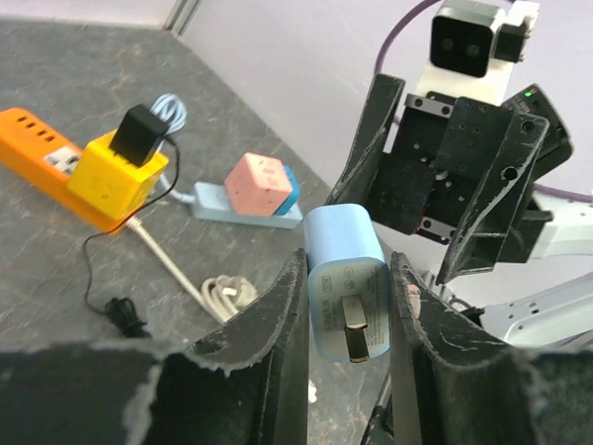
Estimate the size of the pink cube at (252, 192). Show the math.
Actual size ≈ 9.2 cm
Edges: (237, 212), (278, 160)
Size in pixels = √((278 − 237)² + (212 − 160)²) = 66 px
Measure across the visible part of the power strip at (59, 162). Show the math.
Actual size ≈ 5.7 cm
Edges: (41, 189), (72, 144)
Size in pixels = √((72 − 41)² + (189 − 144)²) = 55 px
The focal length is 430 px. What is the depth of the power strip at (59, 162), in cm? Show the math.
Depth = focal length × actual size / size in pixels = 430 × 5.7 / 55 = 44.6 cm
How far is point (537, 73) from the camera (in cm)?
70.7
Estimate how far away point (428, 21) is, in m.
0.733
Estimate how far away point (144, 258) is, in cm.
46.4
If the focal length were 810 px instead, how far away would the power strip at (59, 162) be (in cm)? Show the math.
Depth = focal length × actual size / size in pixels = 810 × 5.7 / 55 = 83.9 cm
